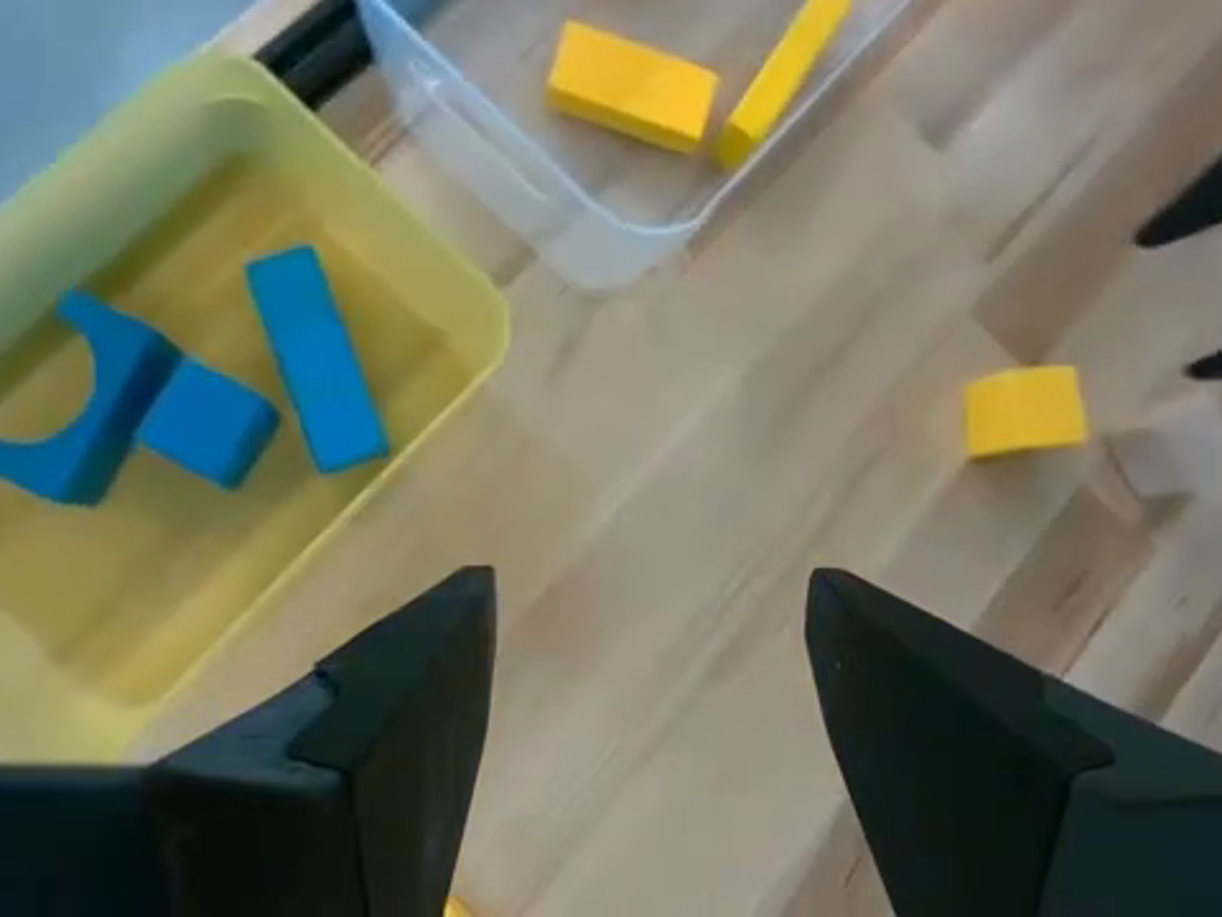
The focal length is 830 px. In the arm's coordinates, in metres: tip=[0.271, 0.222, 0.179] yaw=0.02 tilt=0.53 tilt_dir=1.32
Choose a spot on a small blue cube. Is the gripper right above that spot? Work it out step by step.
Small blue cube: at (210, 424)
Going straight down, the gripper lands at: (539, 601)
Gap right in the picture ~ -0.106 m
Gap up in the picture ~ 0.054 m
Picture right, in the arm's axes = (cos(yaw), sin(yaw)) = (cos(0.02), sin(0.02)) = (1.000, 0.020)
Picture up, in the arm's axes = (-sin(yaw), cos(yaw)) = (-0.020, 1.000)
Move = gap right * picture right + gap up * picture up = -0.106 * (1.000, 0.020) + 0.054 * (-0.020, 1.000) = (-0.107, 0.052) m
Goal = tip + move = (0.271, 0.222) + (-0.107, 0.052) = (0.164, 0.274) m
Distance to move = sqrt((-0.107)**2 + 0.052**2) = 0.119 m
Lined up (within 0.02 m)? 0.119 >= 0.02, so no
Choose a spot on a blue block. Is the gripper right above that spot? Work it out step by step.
Blue block: at (311, 345)
Going straight down, the gripper lands at: (539, 601)
Gap right in the picture ~ -0.078 m
Gap up in the picture ~ 0.085 m
Picture right, in the arm's axes = (cos(yaw), sin(yaw)) = (cos(0.02), sin(0.02)) = (1.000, 0.020)
Picture up, in the arm's axes = (-sin(yaw), cos(yaw)) = (-0.020, 1.000)
Move = gap right * picture right + gap up * picture up = -0.078 * (1.000, 0.020) + 0.085 * (-0.020, 1.000) = (-0.080, 0.083) m
Goal = tip + move = (0.271, 0.222) + (-0.080, 0.083) = (0.191, 0.305) m
Distance to move = sqrt((-0.080)**2 + 0.083**2) = 0.115 m
Lined up (within 0.02 m)? 0.115 >= 0.02, so no
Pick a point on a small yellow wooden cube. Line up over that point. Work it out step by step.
Small yellow wooden cube: at (1024, 403)
Going straight down, the gripper lands at: (539, 601)
Gap right in the picture ~ 0.178 m
Gap up in the picture ~ 0.072 m
Picture right, in the arm's axes = (cos(yaw), sin(yaw)) = (cos(0.02), sin(0.02)) = (1.000, 0.020)
Picture up, in the arm's axes = (-sin(yaw), cos(yaw)) = (-0.020, 1.000)
Move = gap right * picture right + gap up * picture up = 0.178 * (1.000, 0.020) + 0.072 * (-0.020, 1.000) = (0.177, 0.076) m
Goal = tip + move = (0.271, 0.222) + (0.177, 0.076) = (0.448, 0.298) m
Distance to move = sqrt(0.177**2 + 0.076**2) = 0.193 m
Lined up to begin with (within 0.02 m)? 0.193 >= 0.02, so no
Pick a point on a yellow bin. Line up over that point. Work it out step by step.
Yellow bin: at (21, 612)
Going straight down, the gripper lands at: (539, 601)
Gap right in the picture ~ -0.169 m
Gap up in the picture ~ -0.004 m
Picture right, in the arm's axes = (cos(yaw), sin(yaw)) = (cos(0.02), sin(0.02)) = (1.000, 0.020)
Picture up, in the arm's axes = (-sin(yaw), cos(yaw)) = (-0.020, 1.000)
Move = gap right * picture right + gap up * picture up = -0.169 * (1.000, 0.020) + (-0.004) * (-0.020, 1.000) = (-0.169, -0.007) m
Goal = tip + move = (0.271, 0.222) + (-0.169, -0.007) = (0.102, 0.215) m
Distance to move = sqrt((-0.169)**2 + (-0.007)**2) = 0.169 m
Lined up to begin with (within 0.02 m)? 0.169 >= 0.02, so no
